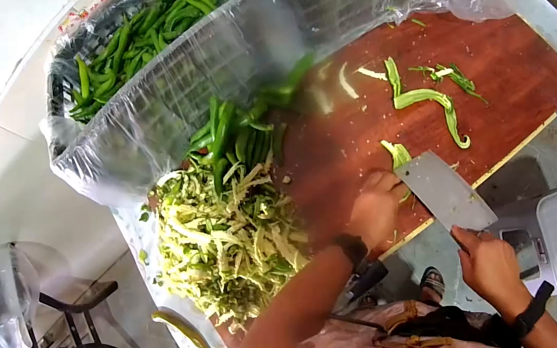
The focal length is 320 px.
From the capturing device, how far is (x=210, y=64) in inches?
20.00

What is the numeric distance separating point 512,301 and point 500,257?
61 mm

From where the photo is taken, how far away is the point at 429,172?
0.502m

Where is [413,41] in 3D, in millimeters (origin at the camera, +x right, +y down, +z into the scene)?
(277, -295, 594)

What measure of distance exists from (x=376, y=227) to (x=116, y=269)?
1.520m

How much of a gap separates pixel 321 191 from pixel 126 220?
0.470m

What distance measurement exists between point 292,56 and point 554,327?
662 mm

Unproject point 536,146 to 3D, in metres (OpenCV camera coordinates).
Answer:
(1.140, -0.159, 1.066)

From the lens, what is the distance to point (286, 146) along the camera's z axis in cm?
60.6

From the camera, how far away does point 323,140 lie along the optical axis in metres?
0.587

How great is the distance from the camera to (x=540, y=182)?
1.041 m

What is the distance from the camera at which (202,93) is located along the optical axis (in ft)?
1.857

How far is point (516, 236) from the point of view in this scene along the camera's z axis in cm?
103.4

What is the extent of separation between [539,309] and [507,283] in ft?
0.205

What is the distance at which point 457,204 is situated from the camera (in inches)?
17.56

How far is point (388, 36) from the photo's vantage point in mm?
609

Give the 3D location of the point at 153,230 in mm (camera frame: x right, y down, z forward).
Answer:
(-283, 118, 657)
